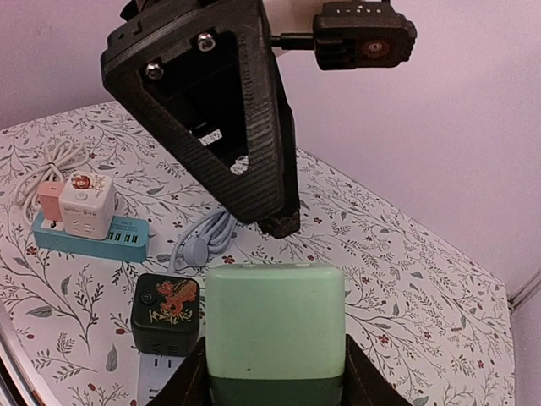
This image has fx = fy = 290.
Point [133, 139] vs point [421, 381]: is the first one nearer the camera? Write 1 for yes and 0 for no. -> 0
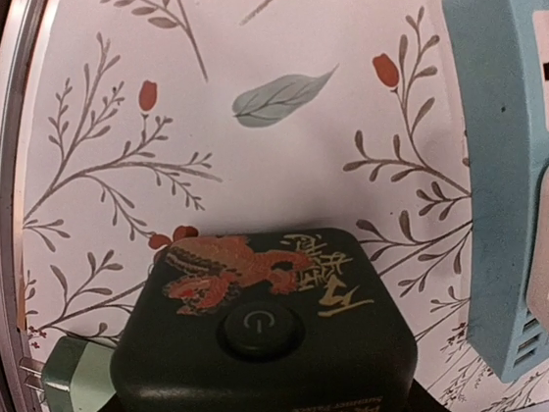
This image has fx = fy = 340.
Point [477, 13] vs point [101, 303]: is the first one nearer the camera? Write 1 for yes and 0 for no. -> 1
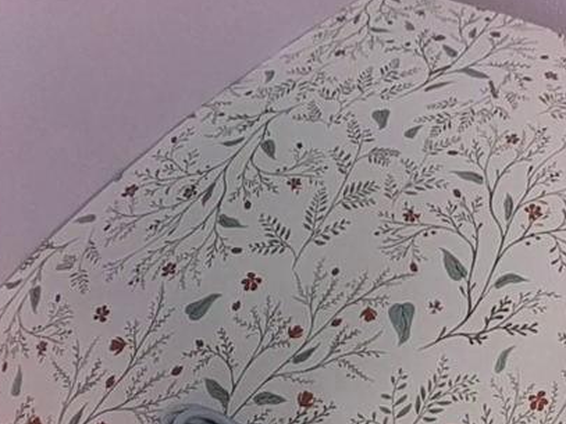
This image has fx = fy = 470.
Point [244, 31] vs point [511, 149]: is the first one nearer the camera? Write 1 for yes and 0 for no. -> 0
